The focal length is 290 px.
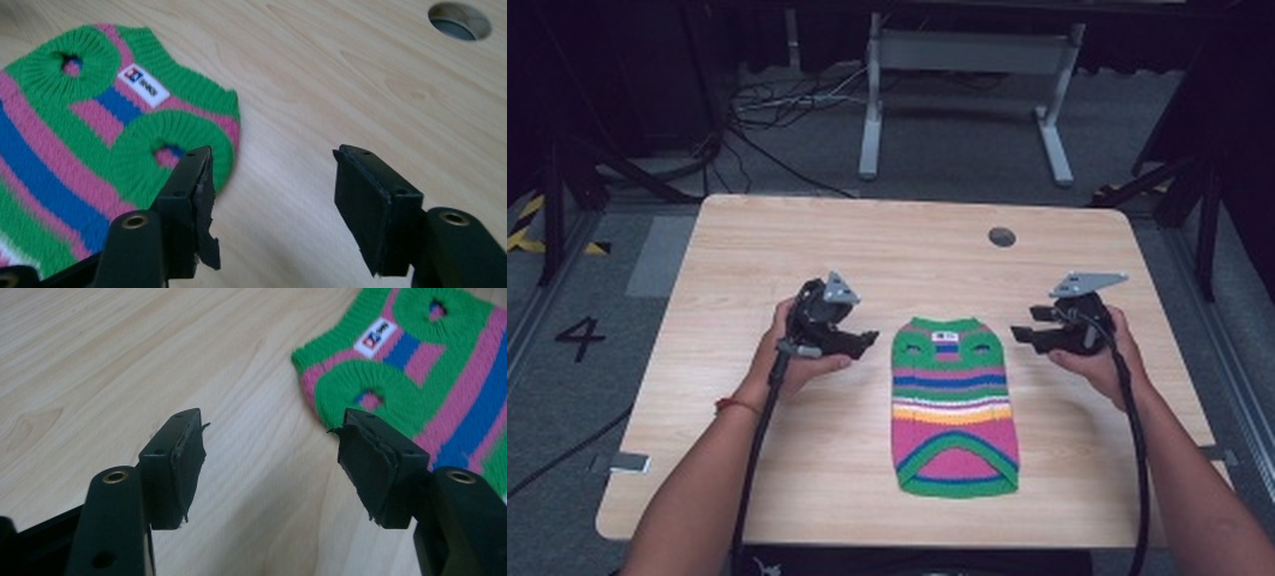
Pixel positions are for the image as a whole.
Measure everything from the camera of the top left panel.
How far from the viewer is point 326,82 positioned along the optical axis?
0.665ft

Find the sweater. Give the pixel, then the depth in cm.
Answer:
(55, 132), 16.7 cm

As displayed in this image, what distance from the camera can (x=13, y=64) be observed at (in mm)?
191

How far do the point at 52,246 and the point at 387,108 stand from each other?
0.678 feet

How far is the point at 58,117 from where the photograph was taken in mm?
172

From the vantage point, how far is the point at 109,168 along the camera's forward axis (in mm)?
156

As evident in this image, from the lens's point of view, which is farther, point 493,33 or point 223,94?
point 493,33

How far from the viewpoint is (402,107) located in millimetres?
193

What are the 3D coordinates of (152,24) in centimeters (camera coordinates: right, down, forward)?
(-8.0, -9.4, 22.7)

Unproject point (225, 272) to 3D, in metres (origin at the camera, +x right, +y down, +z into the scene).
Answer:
(-0.014, 0.062, 0.139)

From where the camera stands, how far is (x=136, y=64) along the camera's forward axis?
196mm

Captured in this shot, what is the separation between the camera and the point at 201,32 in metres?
0.22

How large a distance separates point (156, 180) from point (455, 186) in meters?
0.17

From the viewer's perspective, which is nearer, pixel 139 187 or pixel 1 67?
pixel 139 187

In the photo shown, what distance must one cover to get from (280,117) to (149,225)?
135mm

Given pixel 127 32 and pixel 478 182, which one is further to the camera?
pixel 127 32

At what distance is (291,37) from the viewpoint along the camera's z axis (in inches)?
8.83

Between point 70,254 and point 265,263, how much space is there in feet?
0.31
